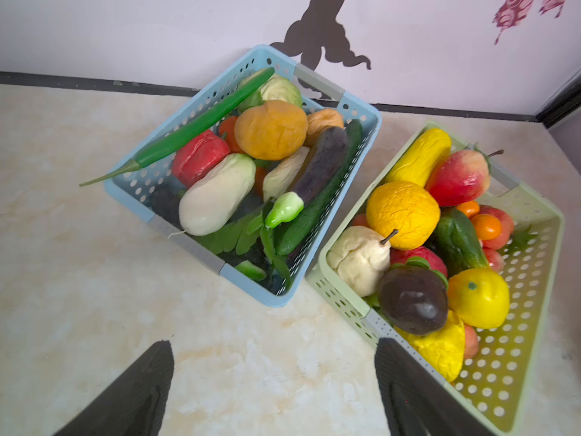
**Question:** To put the pale green basket at (529, 309) where the food is, should it go right or left in the photo?
A. left
B. right
**Answer:** A

**Question:** Look at the light blue basket at (361, 112): is the pale green basket at (529, 309) to its left or its right in the photo?
A. right
B. left
**Answer:** A

**Question:** To reach the food in this image, which way should the light blue basket at (361, 112) go vertically?
A. down
B. up
**Answer:** A

**Question:** Which direction on screen, down or up, brings the pale green basket at (529, 309) to the light blue basket at (361, 112)?
A. up
B. down
**Answer:** A

